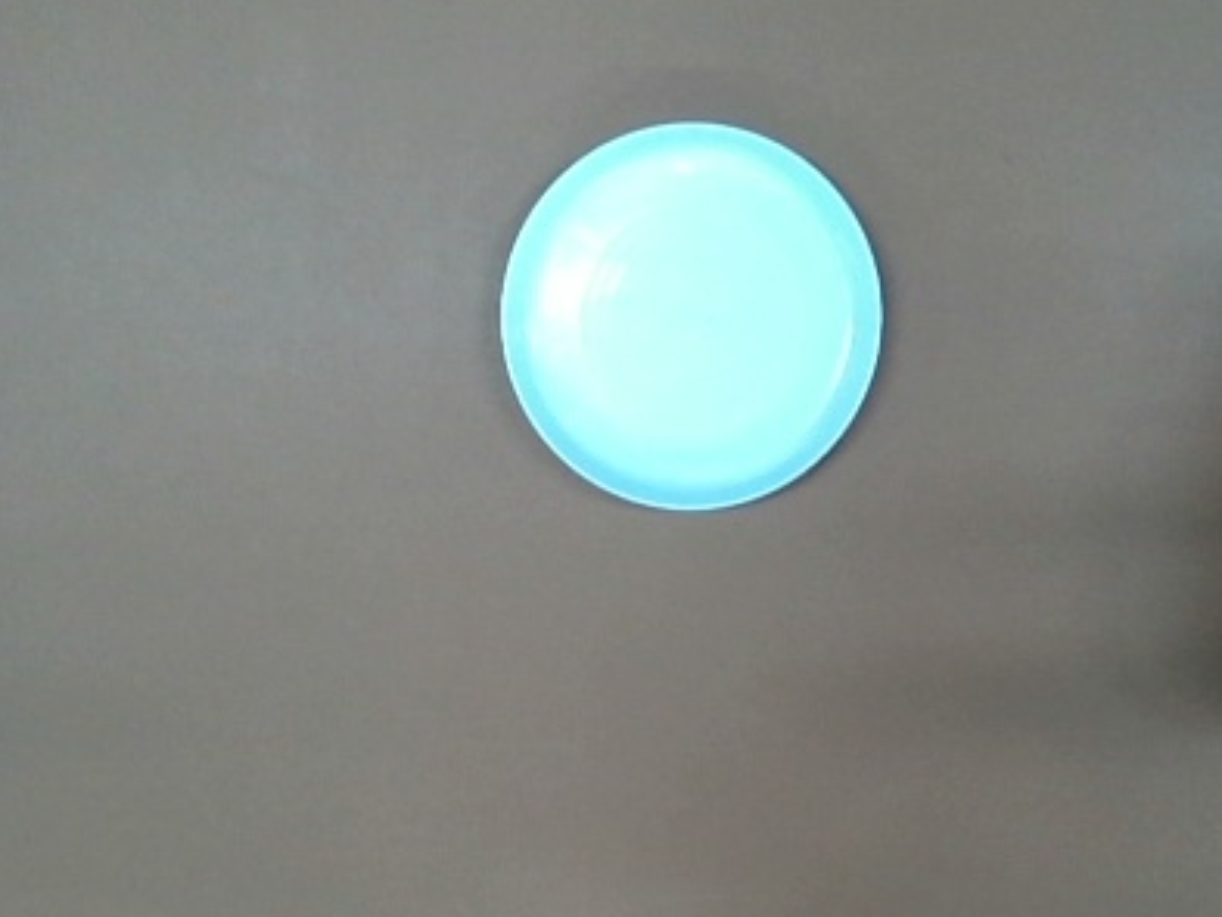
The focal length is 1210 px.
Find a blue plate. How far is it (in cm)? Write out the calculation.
Position in the image: (691, 290)
Edges: (691, 125), (691, 508)
Span in the image = 508 − 125 = 383 px
Real span ≈ 18.4 cm
Distance from the camera = focal length × real span / span in the image = 1210 × 18.4 / 383 = 58.1 cm
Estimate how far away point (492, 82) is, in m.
0.587
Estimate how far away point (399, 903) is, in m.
0.660
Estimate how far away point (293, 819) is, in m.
0.654
